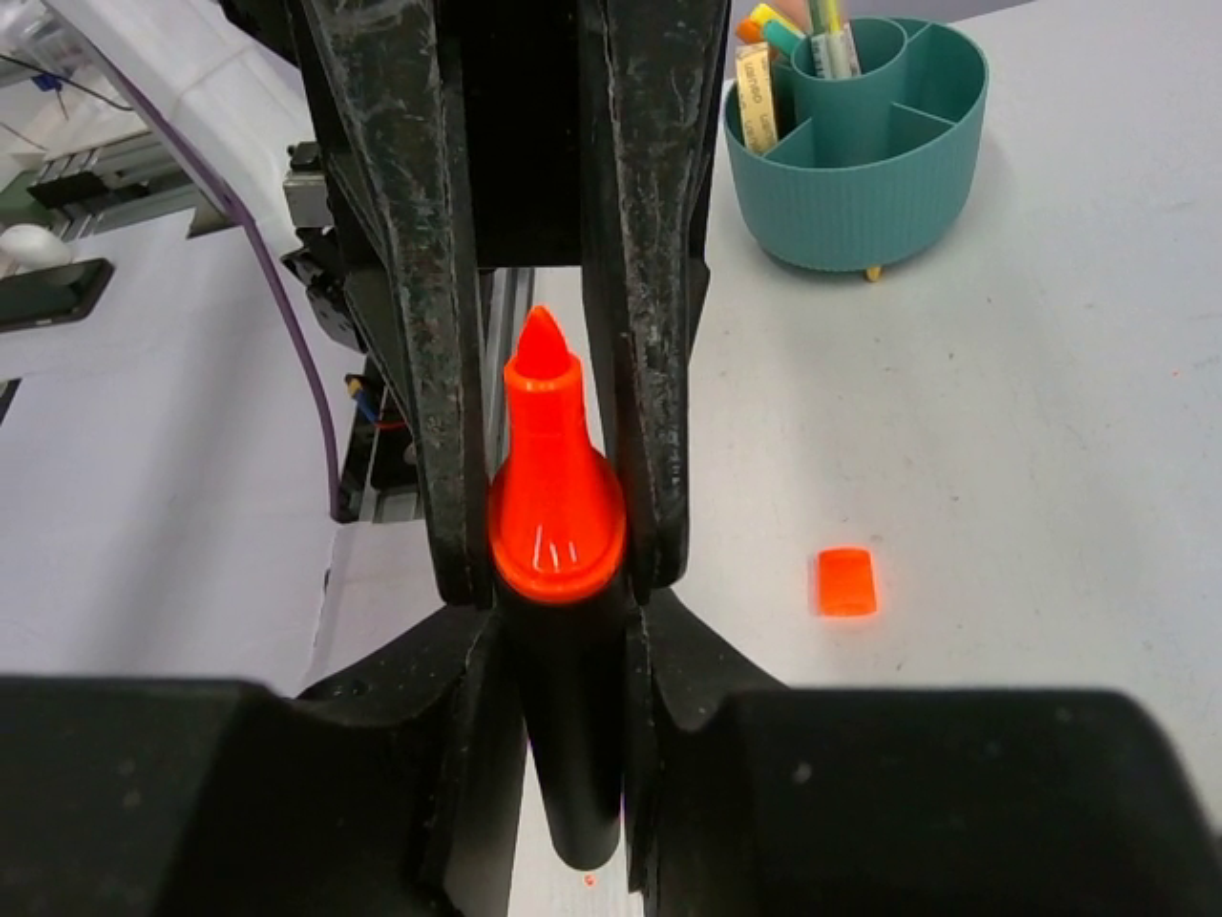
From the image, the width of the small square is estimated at 2.5 cm.
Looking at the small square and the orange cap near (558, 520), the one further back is the small square.
